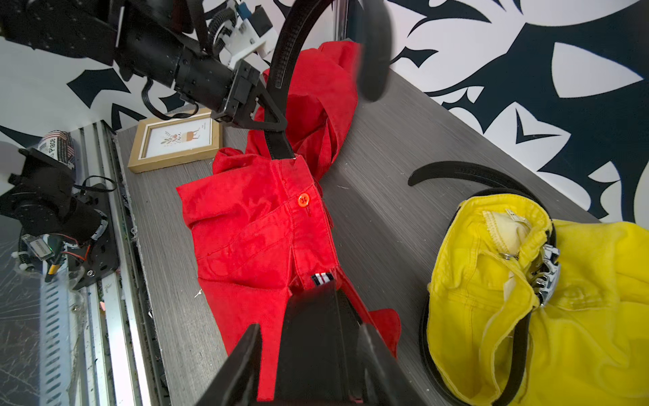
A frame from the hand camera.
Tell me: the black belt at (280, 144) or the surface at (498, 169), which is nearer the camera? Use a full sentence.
Of the black belt at (280, 144) and the surface at (498, 169), nearest the camera position is the black belt at (280, 144).
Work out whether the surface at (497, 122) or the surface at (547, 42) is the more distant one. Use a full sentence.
In this photo, of the surface at (497, 122) and the surface at (547, 42), the more distant one is the surface at (497, 122).
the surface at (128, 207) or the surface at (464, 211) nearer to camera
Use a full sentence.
Of the two, the surface at (128, 207) and the surface at (464, 211), the one nearest the camera is the surface at (464, 211).
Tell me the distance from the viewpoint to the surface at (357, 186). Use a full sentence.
From where the picture was taken, the surface at (357, 186) is about 44.6cm away.
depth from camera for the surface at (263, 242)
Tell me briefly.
The camera is separated from the surface at (263, 242) by 27.0cm.
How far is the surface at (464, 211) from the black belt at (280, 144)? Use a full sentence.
As the crow flies, the surface at (464, 211) to the black belt at (280, 144) is 30.1cm.
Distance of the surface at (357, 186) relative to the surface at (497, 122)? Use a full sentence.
distance from the surface at (497, 122) to the surface at (357, 186) is roughly 33.9cm
